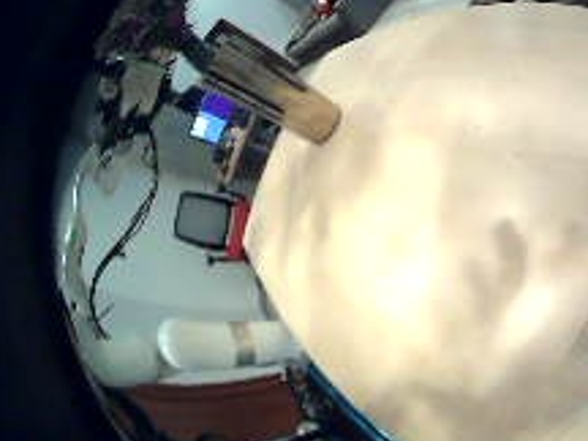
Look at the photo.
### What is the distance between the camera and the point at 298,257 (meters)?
The camera is 0.444 meters from the point at 298,257.

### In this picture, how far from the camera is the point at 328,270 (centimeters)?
34.8 centimeters or so.

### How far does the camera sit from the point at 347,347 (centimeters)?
The camera is 28.4 centimeters from the point at 347,347.

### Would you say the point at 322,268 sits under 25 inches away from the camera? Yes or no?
Yes.

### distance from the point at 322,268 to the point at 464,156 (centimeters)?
It's about 28.6 centimeters.

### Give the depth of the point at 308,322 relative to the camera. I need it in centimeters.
It's 37.8 centimeters away.

